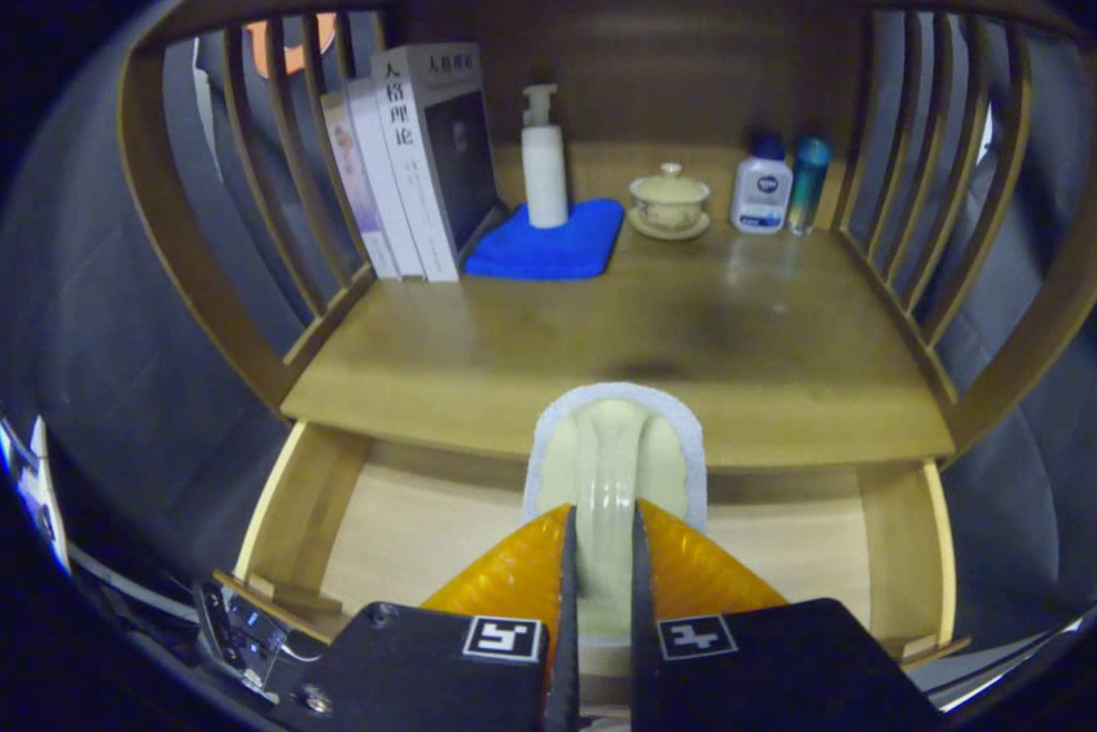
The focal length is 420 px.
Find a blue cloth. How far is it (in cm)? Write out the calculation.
Position in the image: (525, 253)
Edge pixels: (477, 246), (615, 237)
Size in pixels = √((615 - 477)² + (246 - 237)²) = 138 px
Real size ≈ 13.7 cm
Depth = focal length × real size / size in pixels = 420 × 13.7 / 138 = 41.7 cm
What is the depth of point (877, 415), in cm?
24.9
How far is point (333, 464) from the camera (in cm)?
30.2
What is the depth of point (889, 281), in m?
0.339
